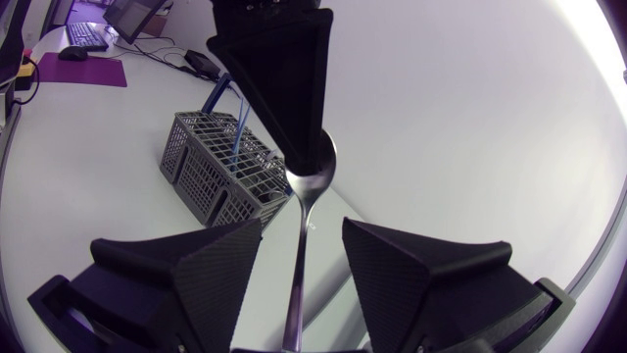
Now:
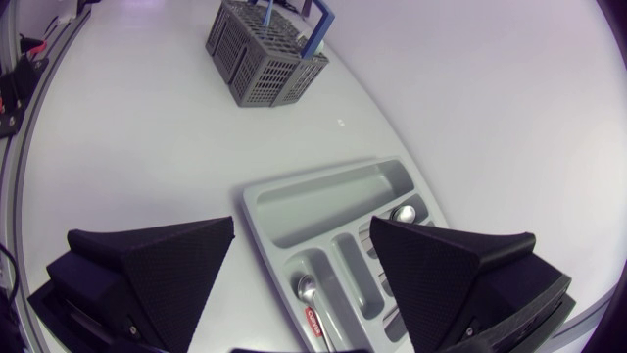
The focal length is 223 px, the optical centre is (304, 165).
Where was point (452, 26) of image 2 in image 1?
[397, 96]
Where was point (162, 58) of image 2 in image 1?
[118, 197]
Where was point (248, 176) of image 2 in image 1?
[270, 327]
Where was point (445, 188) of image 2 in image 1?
hidden
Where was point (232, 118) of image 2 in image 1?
hidden
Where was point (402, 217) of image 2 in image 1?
hidden
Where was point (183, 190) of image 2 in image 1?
out of view
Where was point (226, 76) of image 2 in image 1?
[201, 216]
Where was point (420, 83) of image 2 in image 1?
[371, 158]
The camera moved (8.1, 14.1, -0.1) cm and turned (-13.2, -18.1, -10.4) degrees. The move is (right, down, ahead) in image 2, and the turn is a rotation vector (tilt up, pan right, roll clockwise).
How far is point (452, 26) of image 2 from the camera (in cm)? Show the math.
Match in image 1: (397, 96)
Lens distortion: too large to triangulate
Depth: about 46.8 cm
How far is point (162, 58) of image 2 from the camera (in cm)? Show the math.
Match in image 1: (118, 197)
Lens distortion: too large to triangulate
Depth: about 32.5 cm
